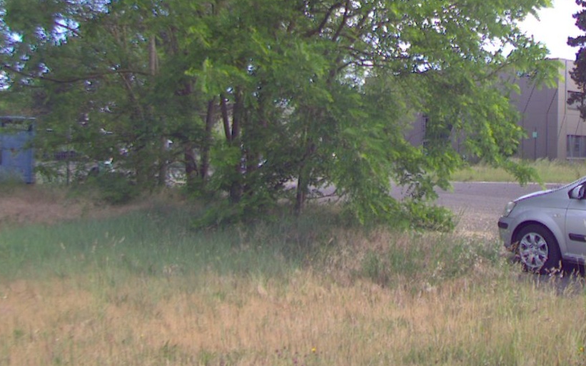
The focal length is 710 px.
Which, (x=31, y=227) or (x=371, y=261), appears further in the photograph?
(x=31, y=227)

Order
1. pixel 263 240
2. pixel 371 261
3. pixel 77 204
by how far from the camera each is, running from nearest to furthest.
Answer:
1. pixel 371 261
2. pixel 263 240
3. pixel 77 204

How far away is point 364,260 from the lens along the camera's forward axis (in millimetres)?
7736

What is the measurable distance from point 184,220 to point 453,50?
162 inches

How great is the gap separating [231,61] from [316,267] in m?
2.89

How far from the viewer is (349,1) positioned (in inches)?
363

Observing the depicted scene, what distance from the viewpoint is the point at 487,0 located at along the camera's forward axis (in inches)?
301

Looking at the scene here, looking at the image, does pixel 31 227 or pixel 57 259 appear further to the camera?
pixel 31 227

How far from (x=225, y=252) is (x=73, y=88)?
8.23m

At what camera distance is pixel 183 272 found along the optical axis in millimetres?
7484

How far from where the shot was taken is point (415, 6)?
771cm

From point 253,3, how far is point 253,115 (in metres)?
2.22

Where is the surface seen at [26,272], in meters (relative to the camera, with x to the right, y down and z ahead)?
(-2.59, 0.84, 7.39)

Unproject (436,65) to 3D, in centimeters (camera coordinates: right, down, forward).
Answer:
(187, -146, 902)

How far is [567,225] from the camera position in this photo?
763 centimetres

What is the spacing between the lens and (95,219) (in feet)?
32.3

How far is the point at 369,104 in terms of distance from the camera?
864 centimetres

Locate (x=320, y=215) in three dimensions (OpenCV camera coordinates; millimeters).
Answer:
(425, 439, 10158)

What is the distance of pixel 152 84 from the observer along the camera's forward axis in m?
10.9

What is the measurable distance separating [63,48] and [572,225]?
11147 millimetres

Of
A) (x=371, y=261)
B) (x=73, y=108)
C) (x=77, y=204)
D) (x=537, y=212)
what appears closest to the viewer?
(x=371, y=261)

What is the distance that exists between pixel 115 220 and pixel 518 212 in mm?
5212

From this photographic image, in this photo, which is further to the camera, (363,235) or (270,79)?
(363,235)
